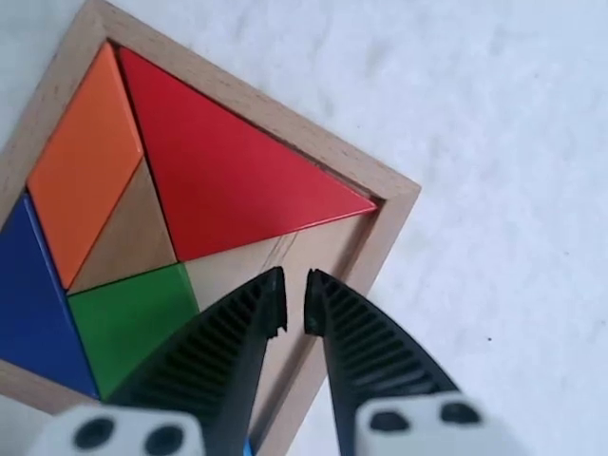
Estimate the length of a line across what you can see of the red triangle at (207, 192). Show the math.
Actual span ≈ 4.9 cm
Opposite edges: (174, 247), (250, 124)
Span in the image = √((250 − 174)² + (247 − 124)²) = 145 px
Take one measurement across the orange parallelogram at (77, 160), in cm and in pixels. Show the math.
Actual span ≈ 2.8 cm
Opposite edges: (47, 143), (125, 187)
Span in the image = √((125 − 47)² + (187 − 143)²) = 90 px
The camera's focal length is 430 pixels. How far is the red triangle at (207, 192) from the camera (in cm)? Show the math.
Depth = focal length × actual span ÷ span in the image = 430 × 4.9 ÷ 145 = 14.5 cm
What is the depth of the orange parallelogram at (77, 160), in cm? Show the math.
Depth = focal length × actual span ÷ span in the image = 430 × 2.8 ÷ 90 = 13.4 cm
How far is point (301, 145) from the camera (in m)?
0.148
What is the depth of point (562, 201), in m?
0.172
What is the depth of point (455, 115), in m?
0.164
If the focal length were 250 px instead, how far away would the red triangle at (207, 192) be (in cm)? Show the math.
Depth = focal length × actual span ÷ span in the image = 250 × 4.9 ÷ 145 = 8.4 cm
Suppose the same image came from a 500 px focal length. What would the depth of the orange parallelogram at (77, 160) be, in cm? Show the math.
Depth = focal length × actual span ÷ span in the image = 500 × 2.8 ÷ 90 = 15.6 cm
